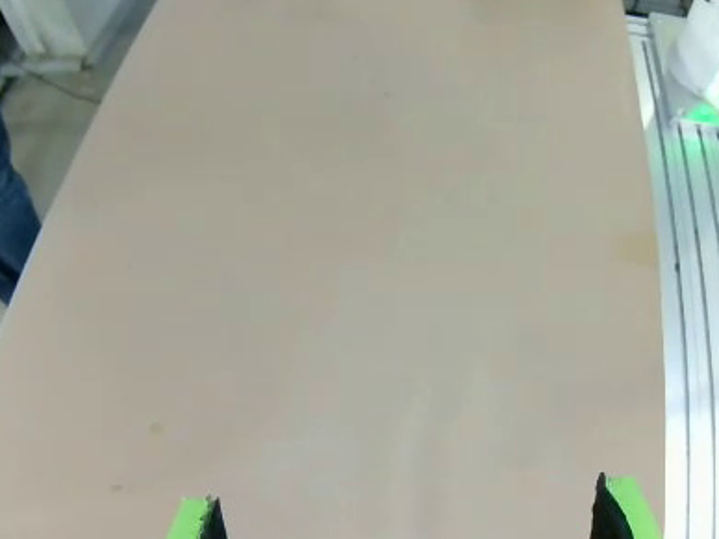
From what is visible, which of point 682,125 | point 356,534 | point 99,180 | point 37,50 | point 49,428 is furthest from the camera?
point 37,50

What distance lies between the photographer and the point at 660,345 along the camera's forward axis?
531 mm

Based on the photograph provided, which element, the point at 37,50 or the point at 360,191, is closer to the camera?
the point at 360,191

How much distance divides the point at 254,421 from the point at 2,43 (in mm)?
2468

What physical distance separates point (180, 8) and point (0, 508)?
2.105 ft

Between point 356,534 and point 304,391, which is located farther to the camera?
point 304,391

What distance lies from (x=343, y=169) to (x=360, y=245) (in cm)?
9.2

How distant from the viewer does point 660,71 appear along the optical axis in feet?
2.980

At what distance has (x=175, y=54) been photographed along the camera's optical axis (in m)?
0.766

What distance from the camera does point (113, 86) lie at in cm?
74.5

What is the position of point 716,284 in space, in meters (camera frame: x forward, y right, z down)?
(0.716, 0.420, 0.013)

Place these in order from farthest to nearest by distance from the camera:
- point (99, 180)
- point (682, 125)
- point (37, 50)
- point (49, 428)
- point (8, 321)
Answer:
point (37, 50) > point (682, 125) > point (99, 180) > point (8, 321) > point (49, 428)

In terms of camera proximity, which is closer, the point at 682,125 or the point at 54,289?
the point at 54,289

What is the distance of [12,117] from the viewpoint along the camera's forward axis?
6.851 ft

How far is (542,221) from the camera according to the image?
0.604m

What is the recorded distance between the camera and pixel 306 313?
56.9 cm

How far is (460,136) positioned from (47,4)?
1910 mm

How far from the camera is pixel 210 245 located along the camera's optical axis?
61.5 centimetres

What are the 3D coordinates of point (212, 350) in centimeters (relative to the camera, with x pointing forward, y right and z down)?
(55.7, -12.5, 6.9)

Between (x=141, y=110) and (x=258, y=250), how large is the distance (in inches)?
9.90

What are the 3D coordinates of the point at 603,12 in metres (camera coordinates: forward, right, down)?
(0.762, 0.304, -0.323)

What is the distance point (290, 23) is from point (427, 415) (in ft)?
1.667

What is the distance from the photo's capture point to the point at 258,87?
72.0 cm
